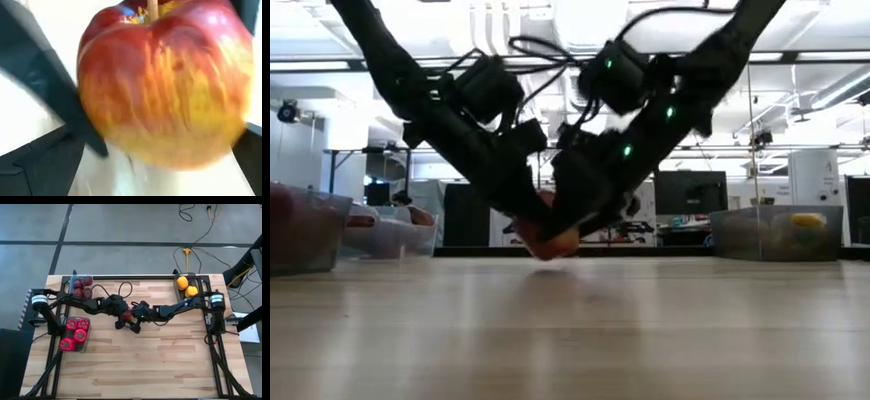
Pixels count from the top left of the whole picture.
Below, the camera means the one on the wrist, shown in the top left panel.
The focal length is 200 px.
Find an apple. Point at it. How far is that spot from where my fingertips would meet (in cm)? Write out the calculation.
Where the fingertips would meet: at (162, 130), depth ~ 10.9 cm
Apple: at (162, 77), depth ~ 6.1 cm
Forward = object depth - fingertip depth = 6.1 - 10.9 = -4.8 cm
Right of the fingertips ~ -0.5 cm
Down from the fingertips ~ -2.4 cm
Straight-line distance = sqrt(forward**2 + right**2 + down**2) = sqrt((-4.8)**2 + (-0.5)**2 + (-2.4)**2) = 5.4 cm
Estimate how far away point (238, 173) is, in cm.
13.3
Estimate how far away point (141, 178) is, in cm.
13.2
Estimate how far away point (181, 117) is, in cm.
6.5
